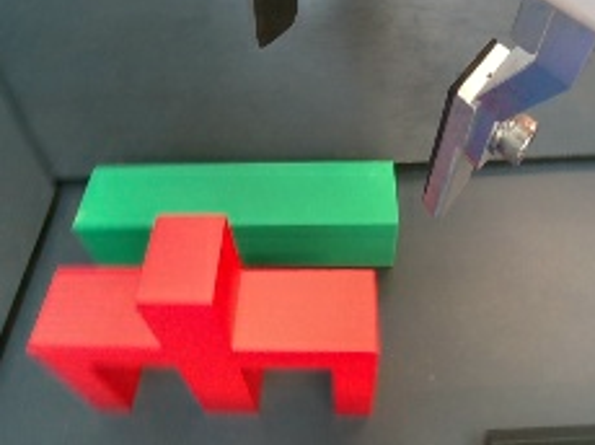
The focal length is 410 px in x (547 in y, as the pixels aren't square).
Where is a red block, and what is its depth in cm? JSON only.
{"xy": [192, 309], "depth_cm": 15.3}
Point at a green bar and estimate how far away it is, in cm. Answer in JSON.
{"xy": [280, 213], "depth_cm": 24.6}
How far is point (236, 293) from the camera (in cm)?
18.3
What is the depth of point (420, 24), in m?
0.289
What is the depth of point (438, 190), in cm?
12.9
